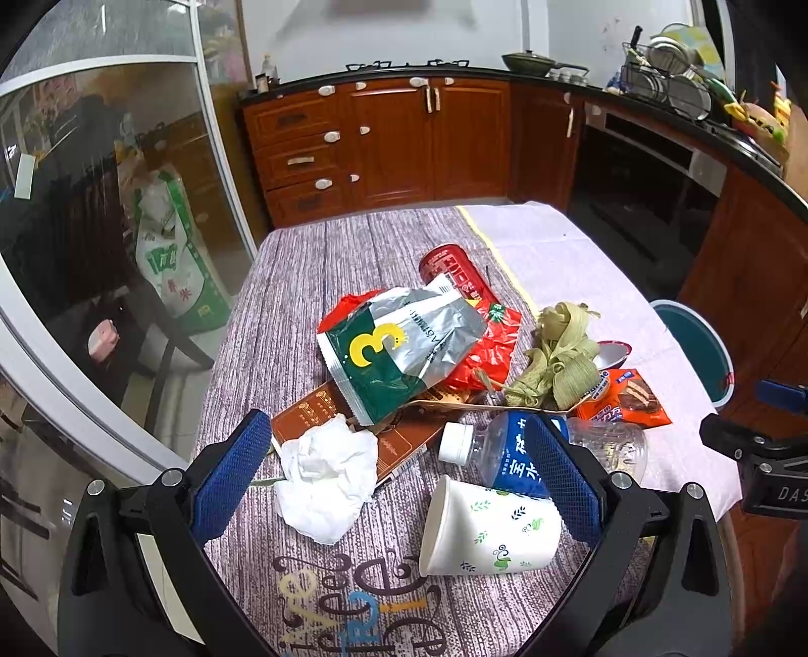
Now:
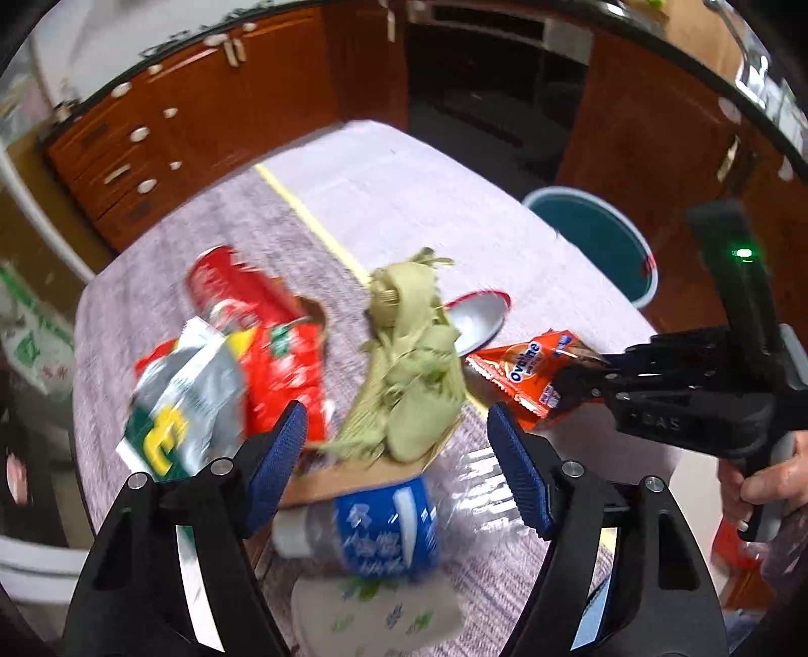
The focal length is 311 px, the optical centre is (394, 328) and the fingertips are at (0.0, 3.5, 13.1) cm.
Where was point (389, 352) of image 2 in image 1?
[549, 355]
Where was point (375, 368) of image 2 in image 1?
[539, 360]
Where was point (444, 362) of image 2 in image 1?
[590, 361]
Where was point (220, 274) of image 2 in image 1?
[456, 260]
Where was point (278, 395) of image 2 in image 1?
[486, 343]
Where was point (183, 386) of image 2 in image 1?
[414, 313]
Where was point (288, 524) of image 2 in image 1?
[457, 431]
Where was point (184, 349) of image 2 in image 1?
[427, 290]
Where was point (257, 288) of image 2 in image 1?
[481, 280]
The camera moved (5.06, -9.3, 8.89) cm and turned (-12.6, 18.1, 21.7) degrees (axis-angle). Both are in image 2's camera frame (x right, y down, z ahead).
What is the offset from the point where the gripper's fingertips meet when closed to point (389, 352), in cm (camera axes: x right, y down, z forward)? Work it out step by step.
In image 1: (549, 355)
Lens distortion: small
With the camera's turn undone = (549, 355) rotated by (12.6, -18.1, -21.7) degrees = (430, 251)
Parallax in y = 251 - 352 = -101 px
Pixels from centre = 251 - 328 = -77 px
Depth = (focal length × move down - pixels from centre × move ahead) / parallax = (311 × (-9.3) - (-77) × 8.89) / (-101) = (-2892.3 - (-684.53)) / (-101) = -2207.77 / (-101) = 21.9 cm
Right of the camera = (x - centre x) × depth / focal length = (389 - 394) × 21.9 / 311 = -0.4 cm
Down from the camera = (y - centre y) × depth / focal length = (352 - 328) × 21.9 / 311 = 1.7 cm
Offset = (right, down, depth) - fingertips = (-0.4, 1.7, 21.9) - (0.0, 3.5, 13.1) = (-0.4, -1.8, 8.8) cm
Between the fingers? no
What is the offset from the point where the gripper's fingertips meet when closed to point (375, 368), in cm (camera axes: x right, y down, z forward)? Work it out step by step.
In image 1: (539, 360)
Lens distortion: small
With the camera's turn undone = (539, 360) rotated by (12.6, -18.1, -21.7) degrees = (424, 258)
Parallax in y = 258 - 368 = -110 px
Pixels from centre = 258 - 328 = -70 px
Depth = (focal length × move down - pixels from centre × move ahead) / parallax = (311 × (-9.3) - (-70) × 8.89) / (-110) = (-2892.3 - (-622.3)) / (-110) = -2270 / (-110) = 20.6 cm
Right of the camera = (x - centre x) × depth / focal length = (375 - 394) × 20.6 / 311 = -1.3 cm
Down from the camera = (y - centre y) × depth / focal length = (368 - 328) × 20.6 / 311 = 2.6 cm
Offset = (right, down, depth) - fingertips = (-1.3, 2.6, 20.6) - (0.0, 3.5, 13.1) = (-1.3, -0.9, 7.5) cm
Between the fingers? no
